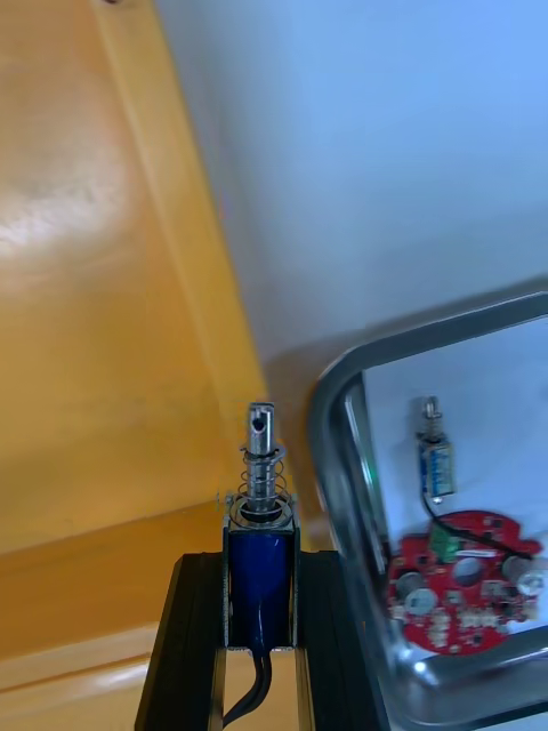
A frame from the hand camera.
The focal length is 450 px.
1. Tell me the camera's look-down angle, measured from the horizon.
roughly 71°
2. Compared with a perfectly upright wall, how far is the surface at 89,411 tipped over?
roughly 89°
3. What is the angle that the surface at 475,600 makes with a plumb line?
roughly 75°
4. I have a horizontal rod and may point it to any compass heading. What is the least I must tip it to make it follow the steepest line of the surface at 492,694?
roughly 73°
